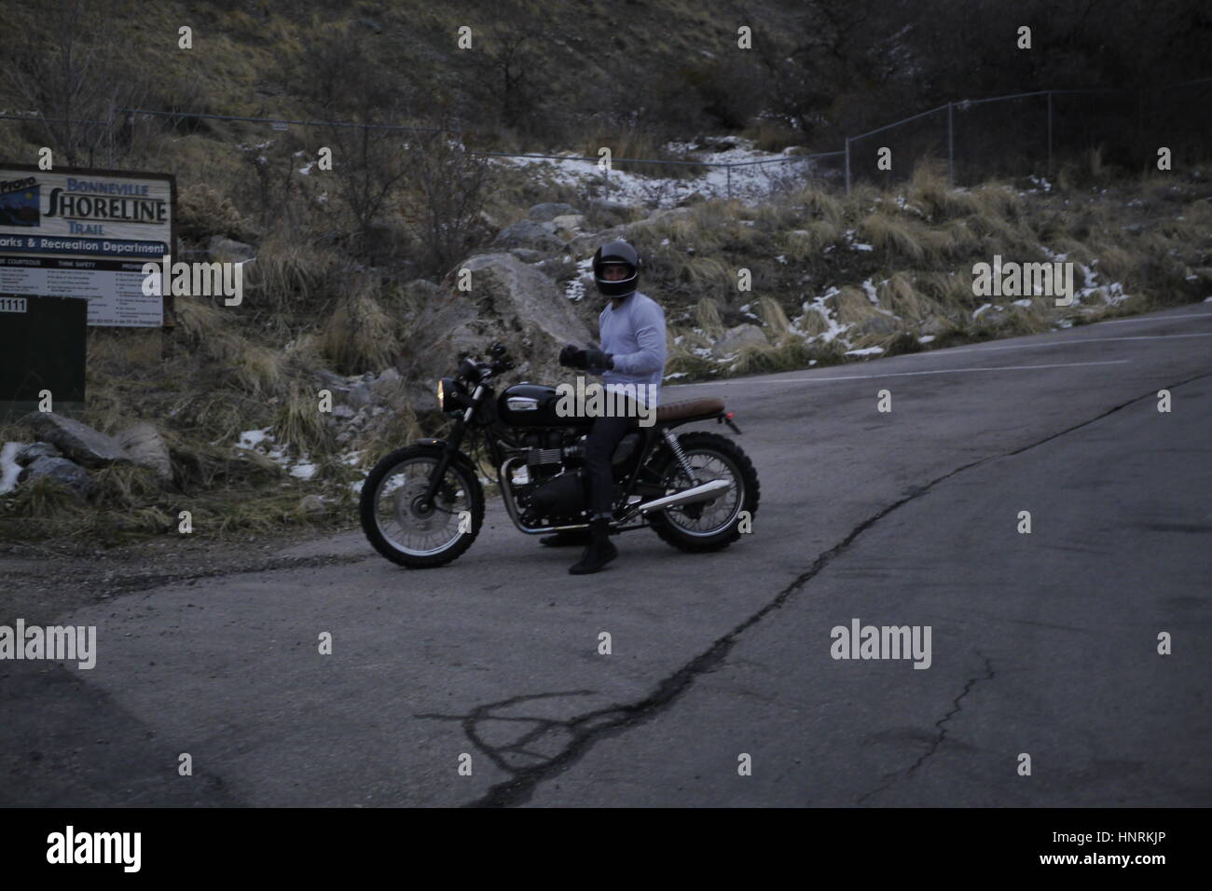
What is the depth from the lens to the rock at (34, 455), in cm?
1011.7
